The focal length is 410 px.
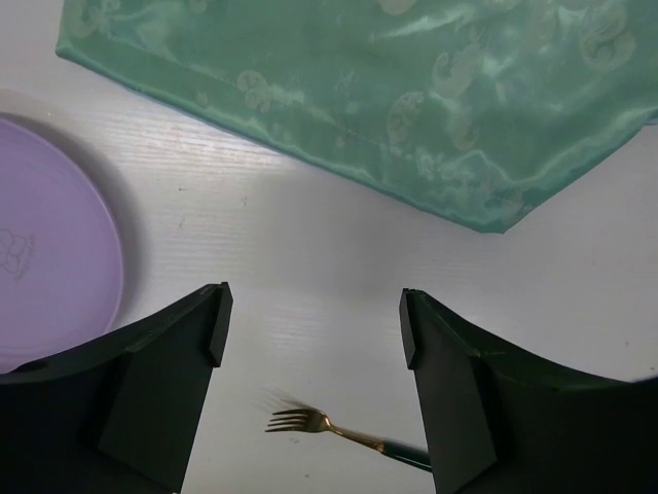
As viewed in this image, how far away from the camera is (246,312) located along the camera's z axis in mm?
323

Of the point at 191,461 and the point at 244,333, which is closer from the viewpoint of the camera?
the point at 244,333

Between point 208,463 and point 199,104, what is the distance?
0.302 metres

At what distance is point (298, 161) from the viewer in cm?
29.5

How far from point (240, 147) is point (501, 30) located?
202mm

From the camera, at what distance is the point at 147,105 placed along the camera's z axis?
281 mm

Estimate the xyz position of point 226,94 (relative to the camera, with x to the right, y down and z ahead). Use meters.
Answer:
(-0.072, -0.110, 0.282)

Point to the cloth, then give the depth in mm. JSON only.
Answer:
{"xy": [411, 93], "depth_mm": 288}

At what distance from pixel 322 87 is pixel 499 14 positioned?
13.3 centimetres

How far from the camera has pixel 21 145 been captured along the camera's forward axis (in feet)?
0.897

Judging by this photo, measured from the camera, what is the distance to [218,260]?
31.1 cm

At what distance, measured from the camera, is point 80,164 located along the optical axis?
288 millimetres

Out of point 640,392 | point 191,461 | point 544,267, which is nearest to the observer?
point 640,392

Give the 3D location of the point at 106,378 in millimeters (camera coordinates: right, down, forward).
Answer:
(-42, 24, 75)

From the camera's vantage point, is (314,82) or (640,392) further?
(314,82)

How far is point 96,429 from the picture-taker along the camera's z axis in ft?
0.235

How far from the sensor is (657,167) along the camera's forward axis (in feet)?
1.024

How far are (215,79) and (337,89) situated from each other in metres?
0.085
